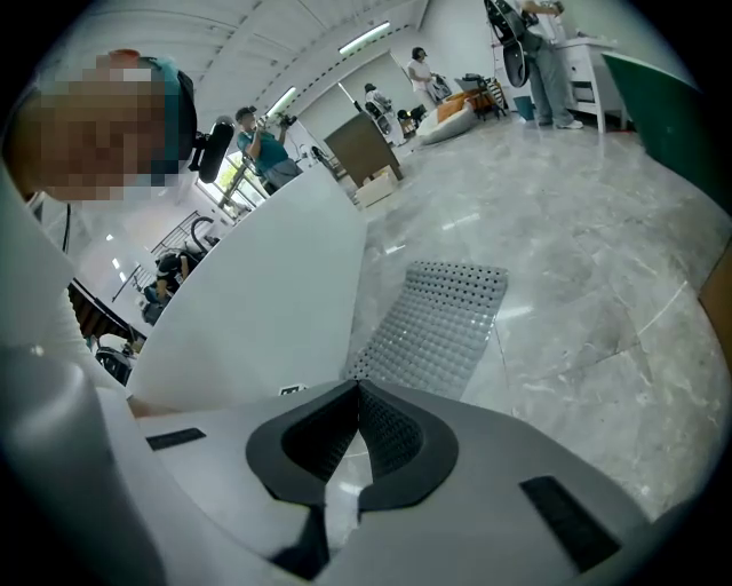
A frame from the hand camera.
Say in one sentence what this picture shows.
A wide-angle view from a gripper shows a bright room with a shiny grey floor, a textured grey mat, a large white panel and several people in the background.

Looking at this photo, is the point at 309,243 farther from the camera than the mat at pixel 439,327?
yes

Please report the distance between the lens and the point at 431,172. Measure in centimeters. Round it. Use a full sentence.
The distance between the lens and the point at 431,172 is 127 centimeters.

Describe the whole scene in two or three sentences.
The view looks past a grey and black gripper onto a glossy, marble-look floor with a grey textured mat lying on it. A big white panel stands on the left, and a person with a blurred face is close by at the upper left. Further back, several people are standing around the room among furniture and equipment, under ceiling lights.

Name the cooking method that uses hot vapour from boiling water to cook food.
Steaming

Quick one: depth of the point at 471,163? Measure in centimeters. Round it. Use a full sentence.
From the viewpoint of this photo, the point at 471,163 is 101 centimeters away.

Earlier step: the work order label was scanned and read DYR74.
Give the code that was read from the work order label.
The work order label read DYR74.

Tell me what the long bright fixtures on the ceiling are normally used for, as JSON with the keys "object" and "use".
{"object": "ceiling light", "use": "lighting up a room"}

